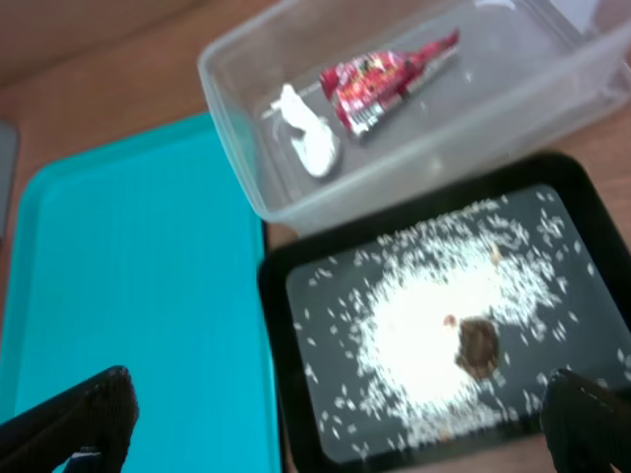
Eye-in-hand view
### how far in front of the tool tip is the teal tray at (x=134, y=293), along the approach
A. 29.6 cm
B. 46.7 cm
A

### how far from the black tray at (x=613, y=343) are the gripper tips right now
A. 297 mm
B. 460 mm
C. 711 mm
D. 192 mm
A

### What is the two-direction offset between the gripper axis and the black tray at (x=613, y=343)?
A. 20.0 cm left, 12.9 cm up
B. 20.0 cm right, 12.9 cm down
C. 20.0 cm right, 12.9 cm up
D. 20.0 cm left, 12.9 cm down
B

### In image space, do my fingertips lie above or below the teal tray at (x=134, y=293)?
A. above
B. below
B

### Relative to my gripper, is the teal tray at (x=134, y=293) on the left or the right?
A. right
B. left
B

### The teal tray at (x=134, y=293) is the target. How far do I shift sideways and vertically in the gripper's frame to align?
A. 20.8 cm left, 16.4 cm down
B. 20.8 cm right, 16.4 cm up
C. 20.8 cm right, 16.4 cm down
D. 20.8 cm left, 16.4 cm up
A

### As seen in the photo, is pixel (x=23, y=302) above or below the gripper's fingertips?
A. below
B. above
B

